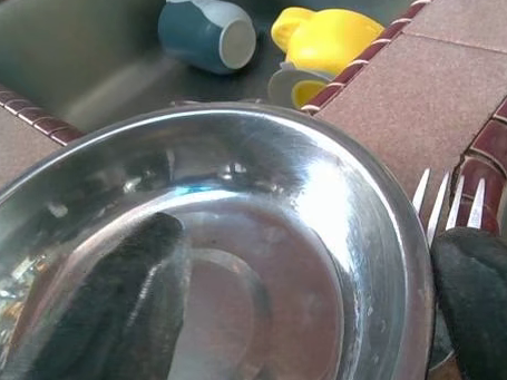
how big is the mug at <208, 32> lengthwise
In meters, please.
0.113 m.

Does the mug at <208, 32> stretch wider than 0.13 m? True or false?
False.

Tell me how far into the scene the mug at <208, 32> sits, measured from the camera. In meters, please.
0.482 m.

